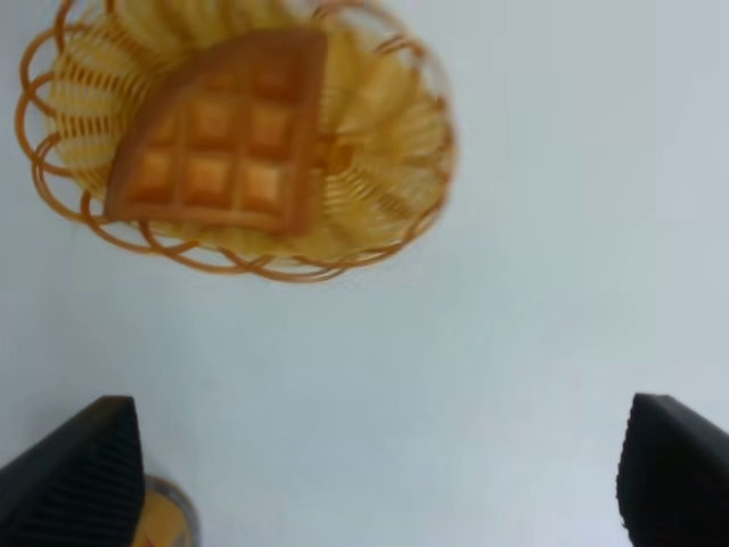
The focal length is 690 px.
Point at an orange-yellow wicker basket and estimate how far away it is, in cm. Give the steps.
Location: (377, 171)
Opposite edges: (19, 141), (453, 141)
Span in the image = 453 - 19 = 434 px
Physical span ≈ 20.1 cm
Distance from the camera = focal length × physical span / span in the image = 690 × 20.1 / 434 = 32.0 cm
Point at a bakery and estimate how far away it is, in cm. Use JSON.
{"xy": [227, 135], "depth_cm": 27.2}
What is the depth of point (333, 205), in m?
0.312
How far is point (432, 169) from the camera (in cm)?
32.5
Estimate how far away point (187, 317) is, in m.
0.337
